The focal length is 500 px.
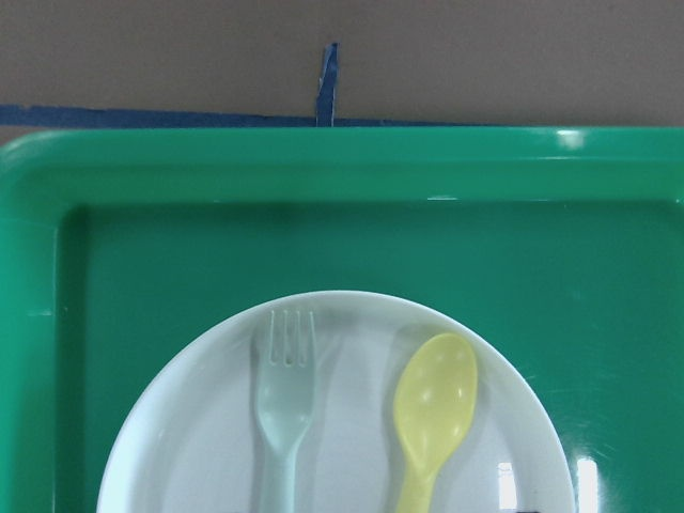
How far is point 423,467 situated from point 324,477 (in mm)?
41

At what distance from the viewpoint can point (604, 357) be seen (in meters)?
0.223

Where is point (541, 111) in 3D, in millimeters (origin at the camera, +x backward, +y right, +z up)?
(-230, 93, 68)

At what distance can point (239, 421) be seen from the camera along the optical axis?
0.208 meters

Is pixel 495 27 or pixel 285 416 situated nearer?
pixel 285 416

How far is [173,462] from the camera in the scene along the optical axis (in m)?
0.206

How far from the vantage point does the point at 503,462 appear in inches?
8.31

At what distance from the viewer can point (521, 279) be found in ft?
0.736

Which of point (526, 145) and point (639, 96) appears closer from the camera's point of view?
point (526, 145)

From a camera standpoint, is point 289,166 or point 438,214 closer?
point 289,166

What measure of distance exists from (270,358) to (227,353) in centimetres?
1.8

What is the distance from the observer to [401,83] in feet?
0.752

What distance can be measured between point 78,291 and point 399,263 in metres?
0.141

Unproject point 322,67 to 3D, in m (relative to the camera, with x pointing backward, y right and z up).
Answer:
(-0.228, -0.009, 0.088)

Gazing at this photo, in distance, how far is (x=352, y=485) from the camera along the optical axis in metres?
0.207

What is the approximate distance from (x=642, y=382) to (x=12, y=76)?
1.041ft

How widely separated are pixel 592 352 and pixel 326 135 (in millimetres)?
152

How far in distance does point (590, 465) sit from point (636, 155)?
13.5 cm

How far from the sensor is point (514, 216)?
225 mm

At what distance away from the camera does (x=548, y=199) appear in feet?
0.739

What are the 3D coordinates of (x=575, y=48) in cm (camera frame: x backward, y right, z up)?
(-23.3, 11.0, 9.9)
